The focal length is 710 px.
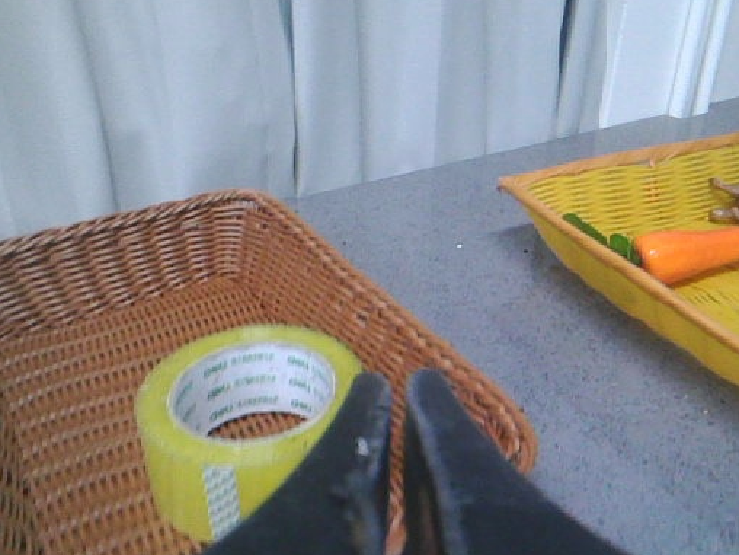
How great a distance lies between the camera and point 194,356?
0.38 metres

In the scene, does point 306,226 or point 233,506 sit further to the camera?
point 306,226

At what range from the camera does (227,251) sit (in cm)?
53.6

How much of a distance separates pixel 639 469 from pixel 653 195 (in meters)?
0.29

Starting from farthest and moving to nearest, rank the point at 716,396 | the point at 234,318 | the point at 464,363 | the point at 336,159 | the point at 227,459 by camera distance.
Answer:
the point at 336,159, the point at 234,318, the point at 716,396, the point at 464,363, the point at 227,459

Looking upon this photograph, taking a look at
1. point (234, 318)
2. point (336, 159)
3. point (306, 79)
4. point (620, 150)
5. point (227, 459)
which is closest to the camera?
point (227, 459)

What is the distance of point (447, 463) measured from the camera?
83 millimetres

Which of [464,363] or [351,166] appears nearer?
[464,363]

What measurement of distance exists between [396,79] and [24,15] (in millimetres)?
333

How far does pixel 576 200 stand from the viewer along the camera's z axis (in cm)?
58.1

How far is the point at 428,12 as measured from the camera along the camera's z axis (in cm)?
67.1

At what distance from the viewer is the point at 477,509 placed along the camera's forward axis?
0.239 ft

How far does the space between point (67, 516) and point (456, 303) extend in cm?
29.1

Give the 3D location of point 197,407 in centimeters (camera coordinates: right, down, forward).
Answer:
(-8.9, 6.7, 37.7)

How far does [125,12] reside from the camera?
1.831 ft

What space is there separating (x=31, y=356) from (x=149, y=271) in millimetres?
93

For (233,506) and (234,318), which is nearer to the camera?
(233,506)

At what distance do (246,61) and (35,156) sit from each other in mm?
177

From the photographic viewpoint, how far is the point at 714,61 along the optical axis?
0.89 meters

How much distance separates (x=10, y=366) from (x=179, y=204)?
0.15 m

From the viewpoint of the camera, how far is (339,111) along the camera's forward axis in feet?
2.19

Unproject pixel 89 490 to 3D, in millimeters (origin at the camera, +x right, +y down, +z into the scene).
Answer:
(-140, 106, 372)

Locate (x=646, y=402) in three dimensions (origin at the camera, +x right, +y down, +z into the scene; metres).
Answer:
(0.170, 0.077, 0.439)
